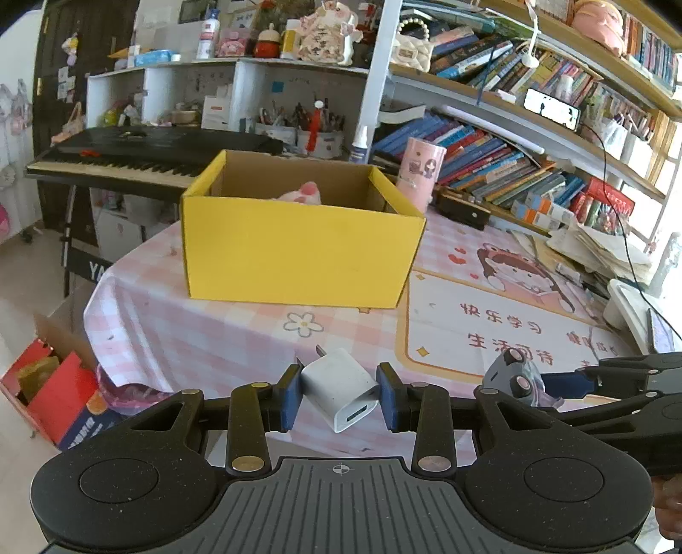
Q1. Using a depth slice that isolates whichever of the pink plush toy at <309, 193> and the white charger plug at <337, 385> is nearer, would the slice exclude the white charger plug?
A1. no

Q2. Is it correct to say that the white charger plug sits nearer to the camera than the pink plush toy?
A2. yes

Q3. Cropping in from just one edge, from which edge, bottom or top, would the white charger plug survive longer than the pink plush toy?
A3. top

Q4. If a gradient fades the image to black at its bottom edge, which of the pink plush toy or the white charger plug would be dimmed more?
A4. the white charger plug

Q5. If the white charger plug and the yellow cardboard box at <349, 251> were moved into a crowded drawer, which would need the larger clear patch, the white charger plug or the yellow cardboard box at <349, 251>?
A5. the yellow cardboard box

